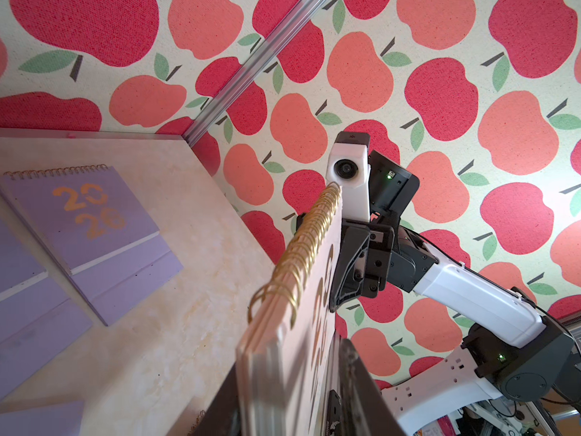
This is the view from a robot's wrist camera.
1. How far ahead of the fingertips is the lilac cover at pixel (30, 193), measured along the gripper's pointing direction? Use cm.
22.5
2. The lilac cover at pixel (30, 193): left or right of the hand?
left
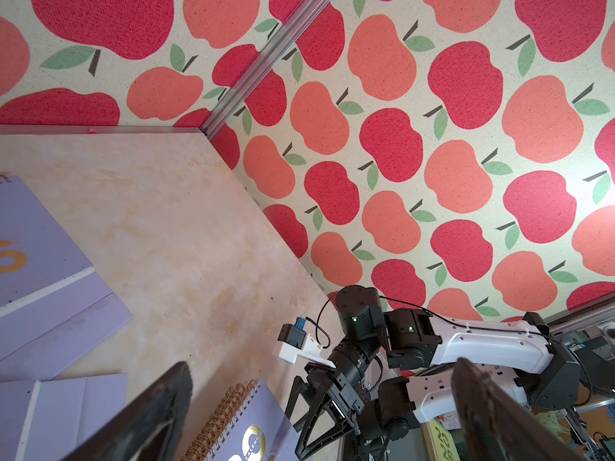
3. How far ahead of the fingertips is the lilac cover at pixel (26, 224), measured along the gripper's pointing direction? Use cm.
19.8
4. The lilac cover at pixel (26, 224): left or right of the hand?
left
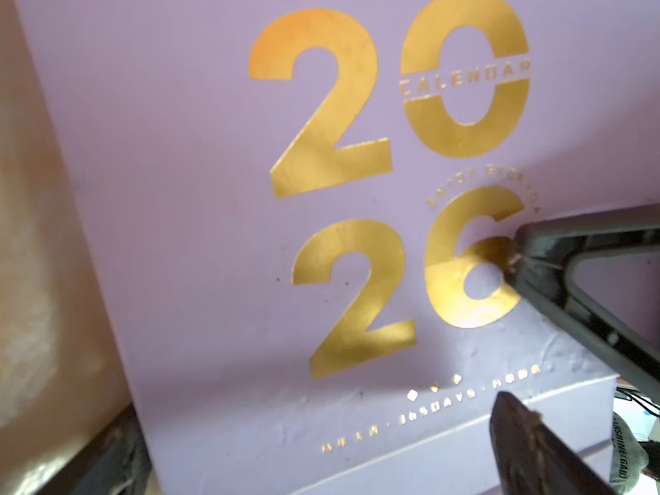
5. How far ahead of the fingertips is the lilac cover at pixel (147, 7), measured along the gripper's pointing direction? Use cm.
1.3
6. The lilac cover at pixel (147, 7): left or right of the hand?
left
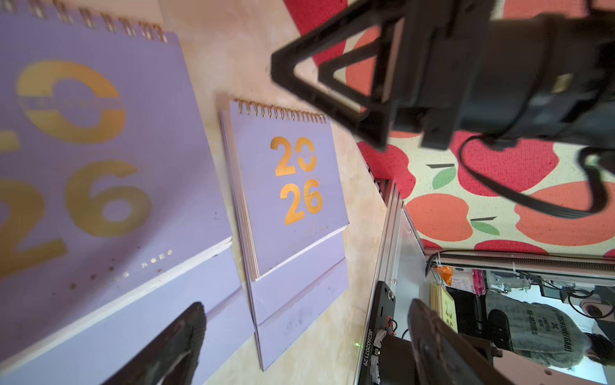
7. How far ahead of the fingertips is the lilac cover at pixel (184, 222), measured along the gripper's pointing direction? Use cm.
5.4
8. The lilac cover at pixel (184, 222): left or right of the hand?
left
